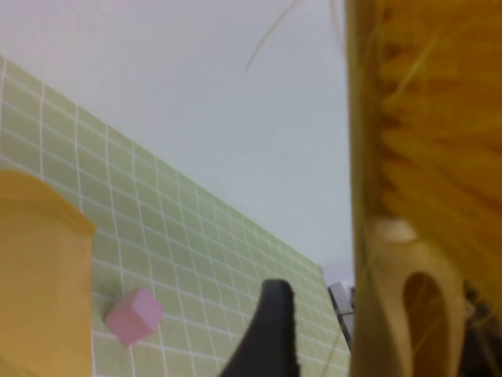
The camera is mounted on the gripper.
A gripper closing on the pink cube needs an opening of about 4.8 centimetres.
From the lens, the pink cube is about 43.9 centimetres away.
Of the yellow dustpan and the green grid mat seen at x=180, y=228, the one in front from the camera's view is the yellow dustpan.
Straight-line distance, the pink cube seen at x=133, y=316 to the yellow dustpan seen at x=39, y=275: 9.0 centimetres.
